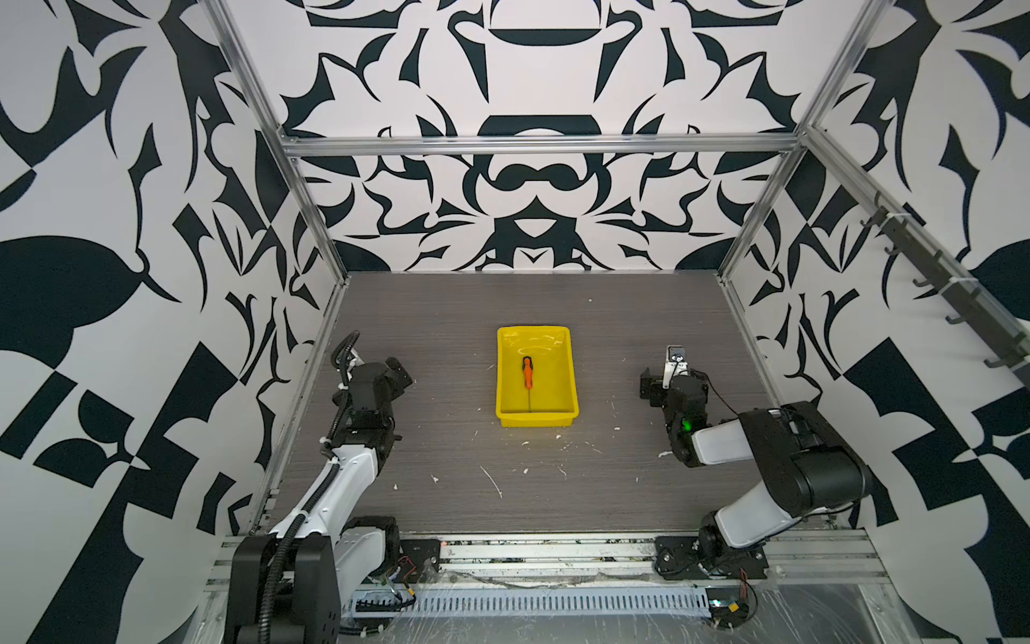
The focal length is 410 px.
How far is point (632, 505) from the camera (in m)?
0.821
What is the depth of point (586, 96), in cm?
88.9
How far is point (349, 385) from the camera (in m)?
0.649
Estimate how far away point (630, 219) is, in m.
1.149
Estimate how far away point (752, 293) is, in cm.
114.8
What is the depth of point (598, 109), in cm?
90.7
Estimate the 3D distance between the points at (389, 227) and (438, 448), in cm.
62.7
